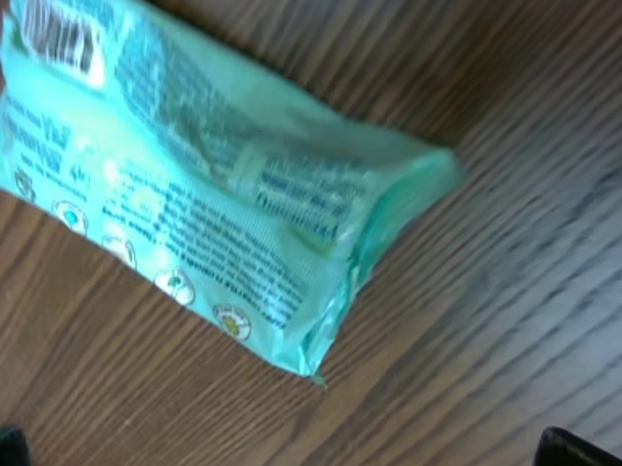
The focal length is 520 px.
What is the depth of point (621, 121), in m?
0.125
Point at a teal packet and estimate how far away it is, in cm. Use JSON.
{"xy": [248, 194], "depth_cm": 13.1}
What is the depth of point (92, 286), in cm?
19.2
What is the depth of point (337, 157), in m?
0.131
